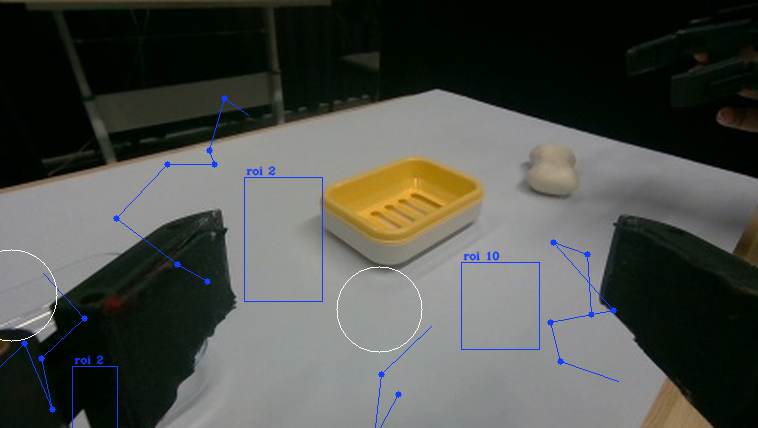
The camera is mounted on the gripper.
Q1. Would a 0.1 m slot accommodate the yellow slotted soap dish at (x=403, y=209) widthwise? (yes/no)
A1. No

